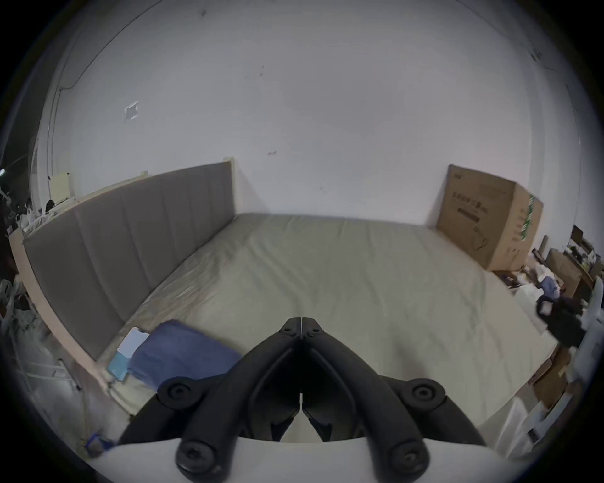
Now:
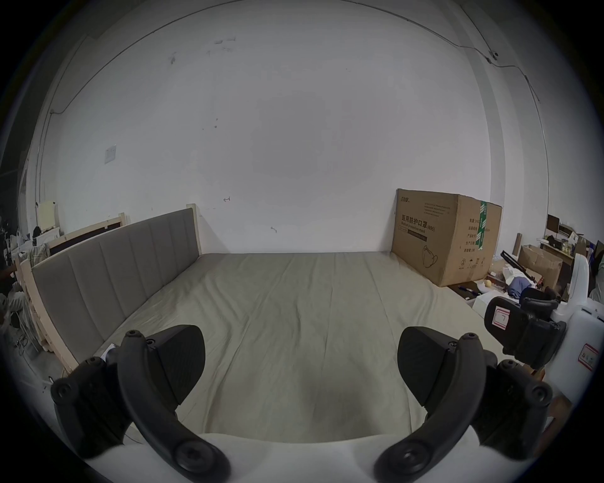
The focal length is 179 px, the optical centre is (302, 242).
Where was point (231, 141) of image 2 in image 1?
[279, 91]
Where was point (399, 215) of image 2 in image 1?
[450, 191]
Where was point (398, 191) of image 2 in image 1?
[451, 166]
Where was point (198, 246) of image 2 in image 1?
[234, 205]
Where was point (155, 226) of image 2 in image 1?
[192, 178]
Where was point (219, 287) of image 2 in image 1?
[270, 251]
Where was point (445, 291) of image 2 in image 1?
[492, 276]
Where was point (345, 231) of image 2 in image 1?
[396, 200]
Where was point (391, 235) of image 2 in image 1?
[438, 211]
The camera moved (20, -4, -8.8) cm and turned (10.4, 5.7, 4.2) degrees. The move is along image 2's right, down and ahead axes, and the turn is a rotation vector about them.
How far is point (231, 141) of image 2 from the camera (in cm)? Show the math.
In image 1: (279, 91)
Lens distortion: too large to triangulate
Estimated depth ≈ 105.6 cm
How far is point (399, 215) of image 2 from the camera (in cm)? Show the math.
In image 1: (450, 191)
Lens distortion: too large to triangulate
Estimated depth ≈ 120.8 cm
